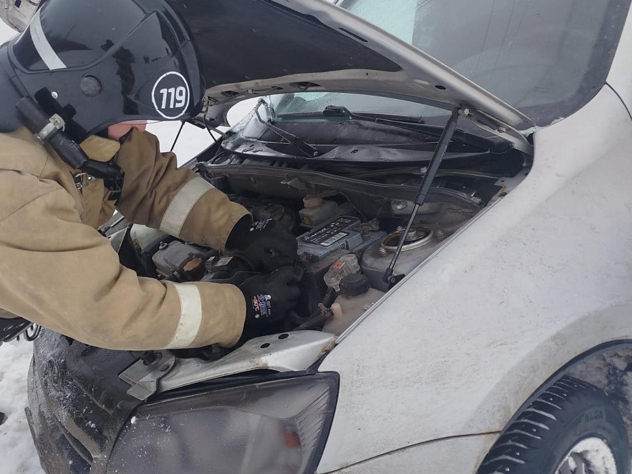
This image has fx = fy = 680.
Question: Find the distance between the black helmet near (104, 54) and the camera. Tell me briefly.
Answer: Approximately 3.4 feet.

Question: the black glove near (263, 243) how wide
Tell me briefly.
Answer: Probably around 0.3 feet.

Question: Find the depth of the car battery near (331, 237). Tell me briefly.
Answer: Estimated at 4.3 feet.

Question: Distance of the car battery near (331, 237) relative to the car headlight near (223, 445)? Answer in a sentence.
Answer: My estimate is 1.6 feet.

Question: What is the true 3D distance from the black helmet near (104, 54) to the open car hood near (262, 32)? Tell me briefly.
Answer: roughly 1.0 feet

